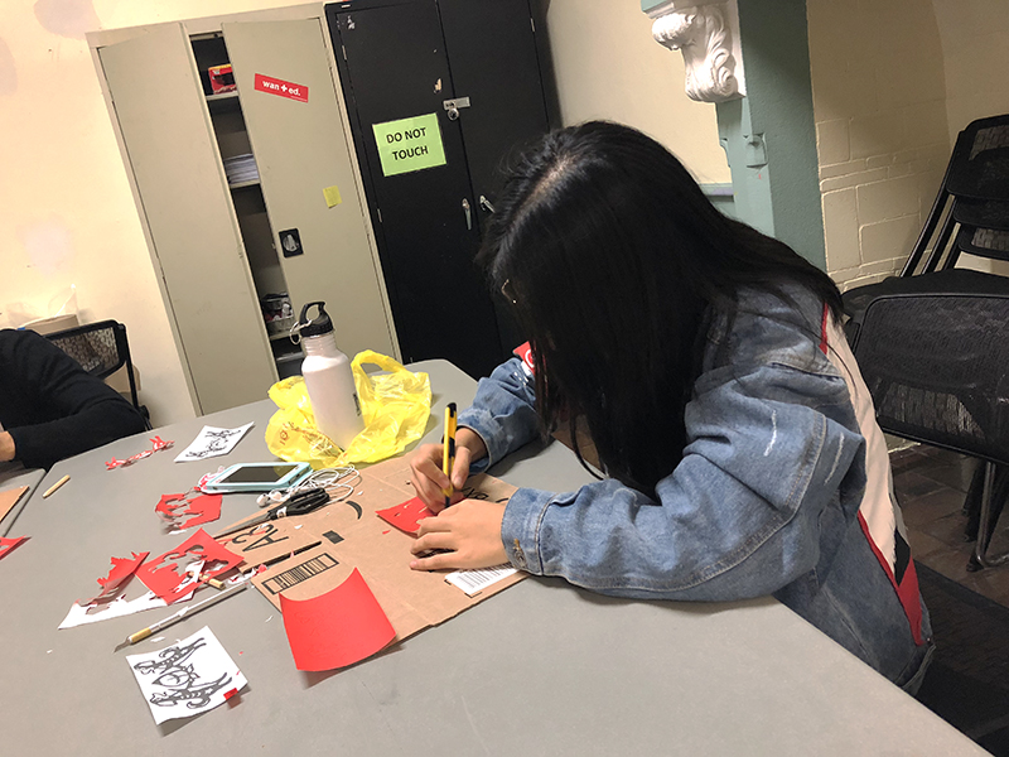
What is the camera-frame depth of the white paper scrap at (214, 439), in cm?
141.8
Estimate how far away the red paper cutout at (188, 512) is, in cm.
110.0
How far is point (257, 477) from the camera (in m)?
1.161
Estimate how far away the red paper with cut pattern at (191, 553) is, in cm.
90.9
